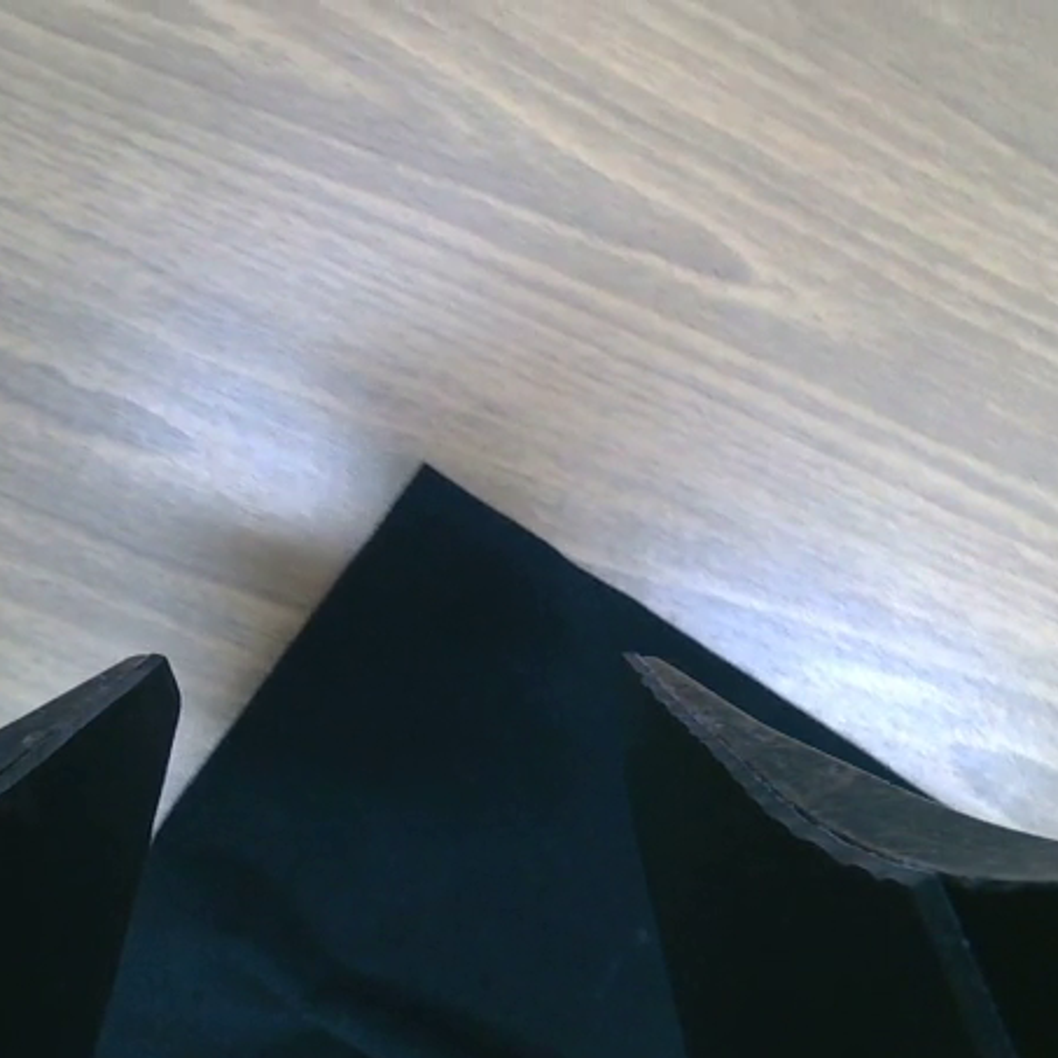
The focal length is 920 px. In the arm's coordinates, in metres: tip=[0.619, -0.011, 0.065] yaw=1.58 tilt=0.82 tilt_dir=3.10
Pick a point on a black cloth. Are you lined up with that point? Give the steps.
Black cloth: at (393, 916)
Going straight down, the gripper lands at: (392, 641)
Gap right in the image ≈ -0.001 m
Gap up in the image ≈ -0.060 m
Image right, in the arm's axes = (cos(yaw), sin(yaw)) = (cos(1.58), sin(1.58)) = (-0.009, 1.000)
Image up, in the arm's axes = (-sin(yaw), cos(yaw)) = (-1.000, -0.009)
Move = gap right · image right + gap up · image up = -0.001 · (-0.009, 1.000) + (-0.060) · (-1.000, -0.009) = (0.060, 0.000) m
Target = tip + move = (0.619, -0.011) + (0.060, 0.000) = (0.679, -0.011) m
Distance to move = √(0.060² + 0.000²) = 0.060 m
Lined up (within 0.02 m)? 0.060 ≥ 0.02, so no
